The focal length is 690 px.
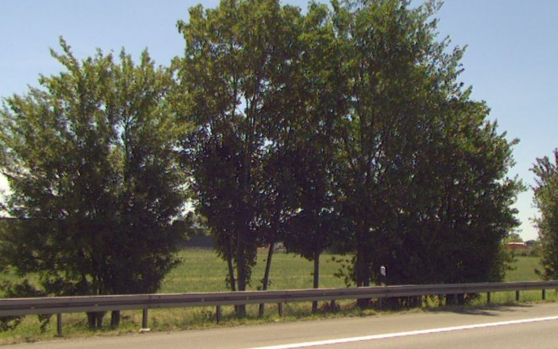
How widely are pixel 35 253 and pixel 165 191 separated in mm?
3773

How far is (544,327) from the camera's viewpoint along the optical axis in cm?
1499

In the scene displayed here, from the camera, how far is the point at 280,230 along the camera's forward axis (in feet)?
78.7

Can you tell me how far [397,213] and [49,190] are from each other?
1387 cm

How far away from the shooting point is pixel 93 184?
1711 cm

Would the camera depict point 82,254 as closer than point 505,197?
Yes

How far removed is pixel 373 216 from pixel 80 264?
39.8ft

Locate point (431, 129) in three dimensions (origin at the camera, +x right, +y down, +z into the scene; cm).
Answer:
(603, -166, 2808)

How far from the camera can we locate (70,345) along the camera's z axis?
11.4m

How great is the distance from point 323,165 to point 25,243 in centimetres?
1256

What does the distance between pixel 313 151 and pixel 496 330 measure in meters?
11.5

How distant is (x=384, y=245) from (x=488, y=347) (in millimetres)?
15245

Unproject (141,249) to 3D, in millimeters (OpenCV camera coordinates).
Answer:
(-3554, 1844, 17591)

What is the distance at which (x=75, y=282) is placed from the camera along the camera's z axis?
17.8 meters

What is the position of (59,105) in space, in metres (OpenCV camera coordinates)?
(-5.72, -1.70, 18.15)

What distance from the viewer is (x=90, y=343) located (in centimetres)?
1179

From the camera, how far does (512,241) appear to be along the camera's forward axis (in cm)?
3311

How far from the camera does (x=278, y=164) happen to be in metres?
23.8

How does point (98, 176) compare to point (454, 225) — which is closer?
point (98, 176)

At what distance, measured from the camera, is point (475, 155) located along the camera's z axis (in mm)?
29042

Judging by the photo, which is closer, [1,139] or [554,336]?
[554,336]

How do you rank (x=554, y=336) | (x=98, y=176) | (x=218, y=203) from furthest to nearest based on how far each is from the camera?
1. (x=218, y=203)
2. (x=98, y=176)
3. (x=554, y=336)

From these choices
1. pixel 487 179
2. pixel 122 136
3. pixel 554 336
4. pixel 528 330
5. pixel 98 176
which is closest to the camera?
pixel 554 336
